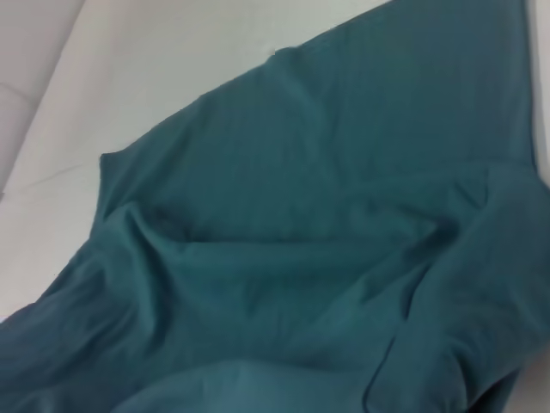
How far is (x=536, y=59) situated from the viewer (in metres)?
0.341

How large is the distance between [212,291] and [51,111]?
2.283 ft

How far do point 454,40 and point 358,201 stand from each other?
0.468 ft

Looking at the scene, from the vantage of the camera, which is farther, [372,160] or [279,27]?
[279,27]

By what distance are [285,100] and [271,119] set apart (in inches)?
0.86

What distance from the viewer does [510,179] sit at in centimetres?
30.4

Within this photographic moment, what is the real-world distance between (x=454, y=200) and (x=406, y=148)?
61 millimetres

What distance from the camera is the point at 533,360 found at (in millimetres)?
260

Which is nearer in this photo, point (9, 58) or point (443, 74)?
point (443, 74)

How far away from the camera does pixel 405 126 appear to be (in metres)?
0.384

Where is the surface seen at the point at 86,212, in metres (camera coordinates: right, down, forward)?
(-0.249, 0.005, 0.672)

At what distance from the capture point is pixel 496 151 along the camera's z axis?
1.074ft

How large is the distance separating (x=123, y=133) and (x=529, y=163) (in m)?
0.543

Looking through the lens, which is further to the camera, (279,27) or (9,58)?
(9,58)

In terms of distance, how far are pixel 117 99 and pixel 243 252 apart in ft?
1.562

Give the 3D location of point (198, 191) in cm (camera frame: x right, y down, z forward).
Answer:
(-8.1, -1.6, 51.4)

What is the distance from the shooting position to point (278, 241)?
0.404 meters

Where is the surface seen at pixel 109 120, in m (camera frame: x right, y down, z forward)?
(-0.250, -0.128, 0.765)

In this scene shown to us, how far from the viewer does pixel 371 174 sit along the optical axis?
38.2 cm

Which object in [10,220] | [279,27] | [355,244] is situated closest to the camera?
[355,244]

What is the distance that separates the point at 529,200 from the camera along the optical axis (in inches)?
11.45

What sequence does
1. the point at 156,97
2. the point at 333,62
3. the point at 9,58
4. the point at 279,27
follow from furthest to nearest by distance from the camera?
the point at 9,58 > the point at 156,97 > the point at 279,27 > the point at 333,62

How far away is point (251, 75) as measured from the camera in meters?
0.554
